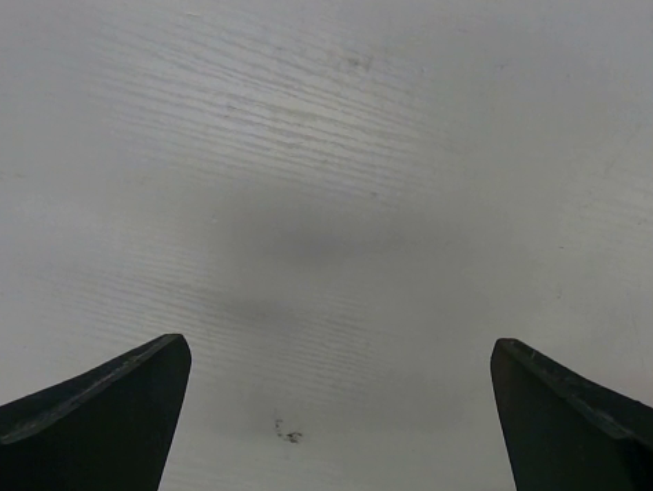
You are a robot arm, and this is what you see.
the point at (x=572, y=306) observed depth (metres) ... 0.275
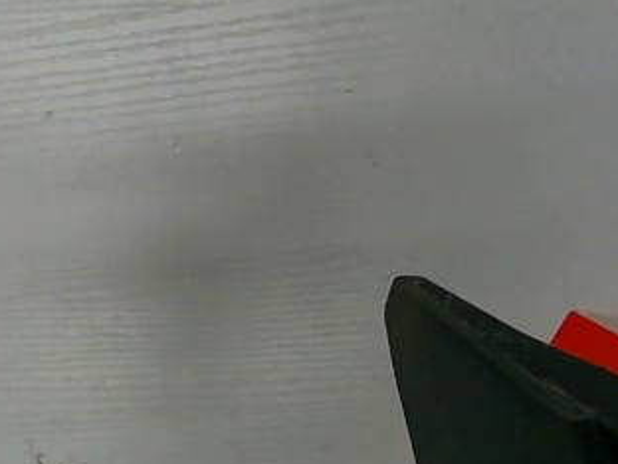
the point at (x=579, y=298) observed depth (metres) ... 0.285
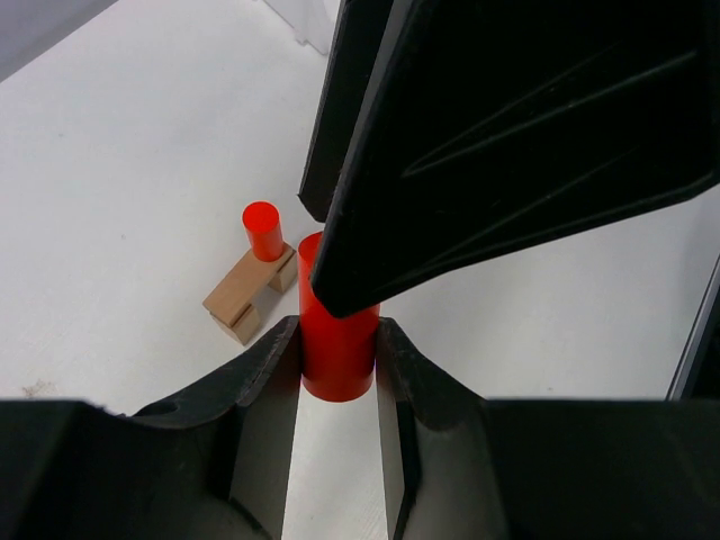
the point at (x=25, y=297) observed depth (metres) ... 0.362
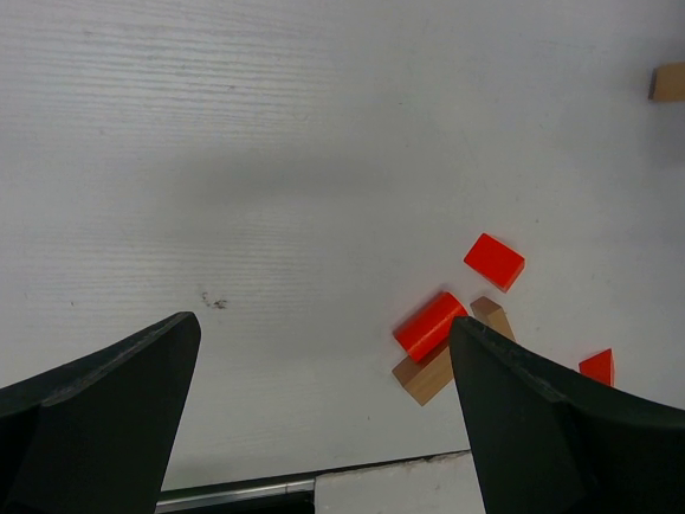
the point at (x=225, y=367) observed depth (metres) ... 0.304
